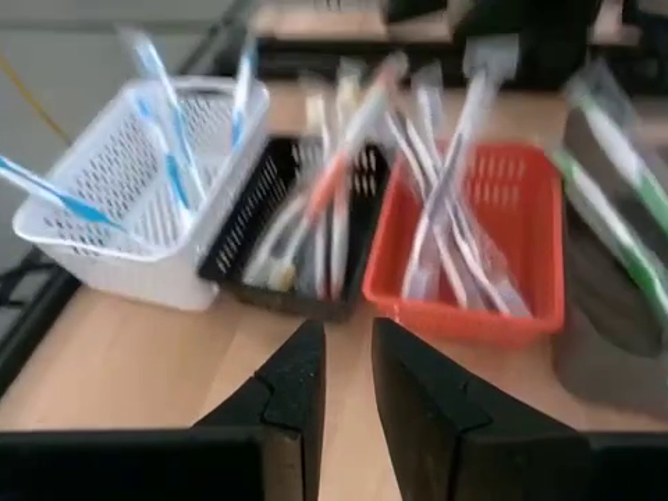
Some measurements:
Operator: Which is closer: the orange bin at [473, 235], the white basket at [132, 181]?
Robot: The orange bin.
Operator: how far away is point [61, 340] from the camera in this shot
(Unit: cm) A rough figure will do.
Robot: 35 centimeters.
Operator: Is point [142, 452] nearer than 7 centimeters to the camera or not? True or false?
Robot: True.
Operator: How far back from the lens is point [52, 145] in cm? A rough figure will do.
Robot: 204 centimeters.
Operator: Which would the camera see as farther away: point [565, 368] or point [420, 46]?
Robot: Point [420, 46].
Operator: Depth of point [629, 416] from the viewer in cm? A rough figure will do.
Robot: 27 centimeters.
Operator: Let me know the depth of point [366, 422]. (Unit: cm) A rough figure will do.
Robot: 29 centimeters.
